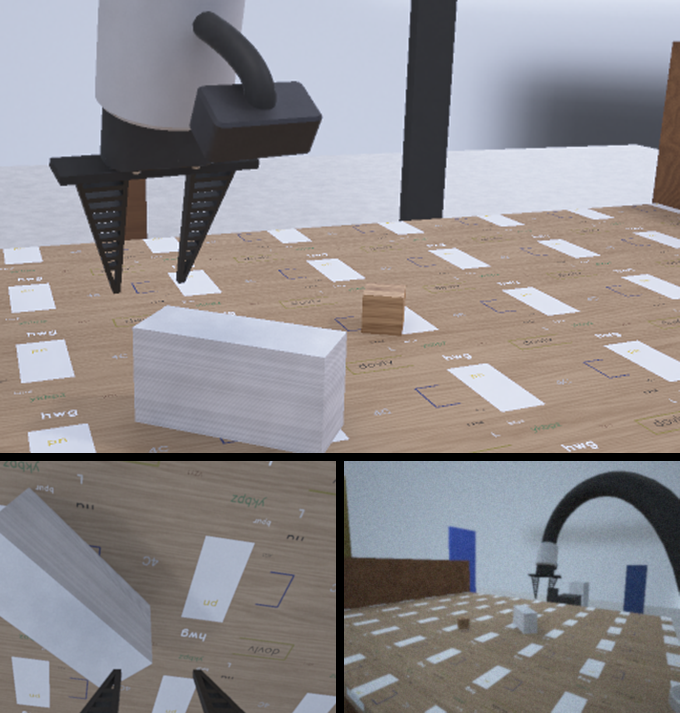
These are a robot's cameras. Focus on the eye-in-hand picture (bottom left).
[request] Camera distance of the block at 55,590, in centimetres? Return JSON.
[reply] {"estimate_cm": 16.3}
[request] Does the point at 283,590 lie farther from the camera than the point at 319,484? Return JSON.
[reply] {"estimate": true}
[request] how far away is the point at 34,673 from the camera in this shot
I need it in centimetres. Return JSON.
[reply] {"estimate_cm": 29.2}
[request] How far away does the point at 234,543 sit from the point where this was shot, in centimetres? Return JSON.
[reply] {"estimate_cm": 23.0}
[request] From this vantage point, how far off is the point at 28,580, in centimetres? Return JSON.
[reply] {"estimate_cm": 15.8}
